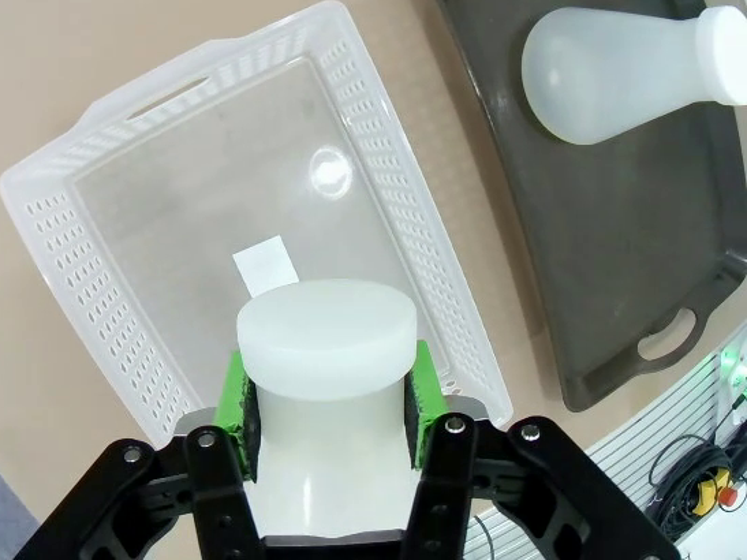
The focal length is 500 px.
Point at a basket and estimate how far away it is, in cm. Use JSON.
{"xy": [131, 272], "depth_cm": 32.5}
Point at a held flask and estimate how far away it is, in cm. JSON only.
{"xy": [329, 355], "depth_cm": 12.2}
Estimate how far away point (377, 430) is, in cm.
12.9
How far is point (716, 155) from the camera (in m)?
0.369
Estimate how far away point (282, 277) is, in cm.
33.8
